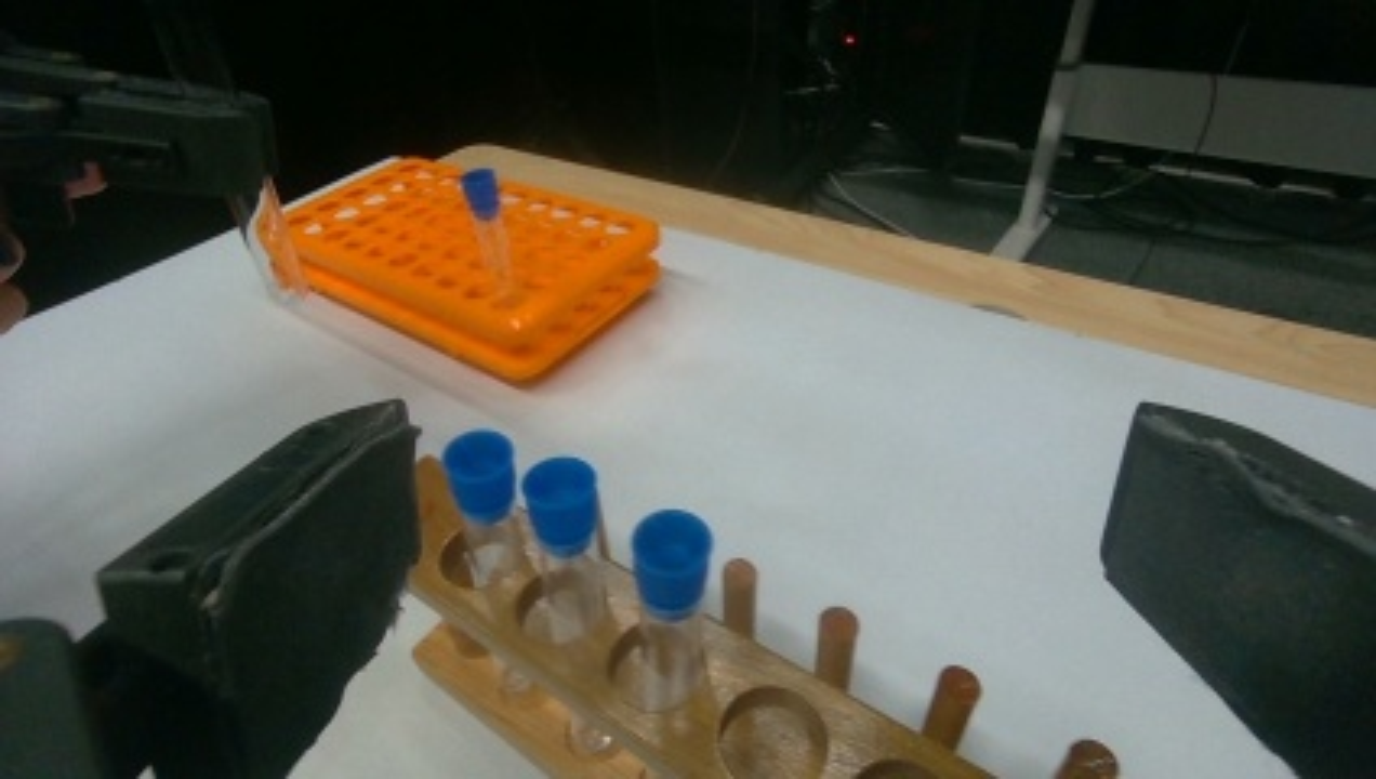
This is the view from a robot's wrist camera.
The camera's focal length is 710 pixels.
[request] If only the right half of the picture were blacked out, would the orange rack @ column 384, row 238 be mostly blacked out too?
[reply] no
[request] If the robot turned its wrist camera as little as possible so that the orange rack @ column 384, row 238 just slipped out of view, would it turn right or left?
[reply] right
